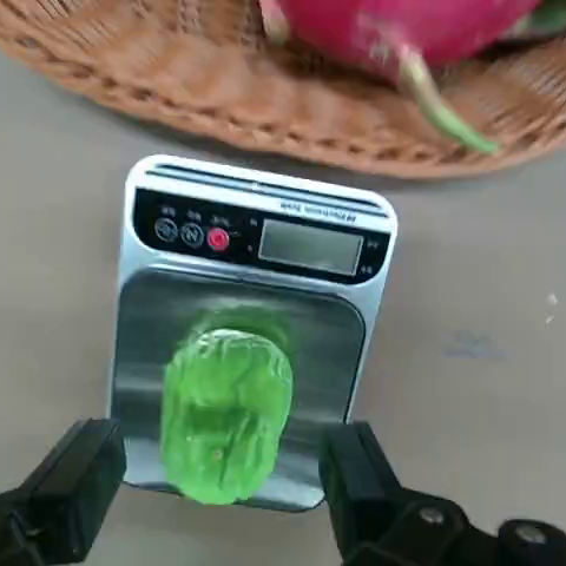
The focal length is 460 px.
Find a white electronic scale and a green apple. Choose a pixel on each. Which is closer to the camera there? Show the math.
White electronic scale: pixel (260, 237), depth ≈ 24.9 cm
Green apple: pixel (225, 413), depth ≈ 19.3 cm
Comparison: 19.3 < 24.9
Closer to the camera: green apple
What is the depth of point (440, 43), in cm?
15.4
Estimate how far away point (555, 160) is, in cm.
24.9
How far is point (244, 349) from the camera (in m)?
0.22
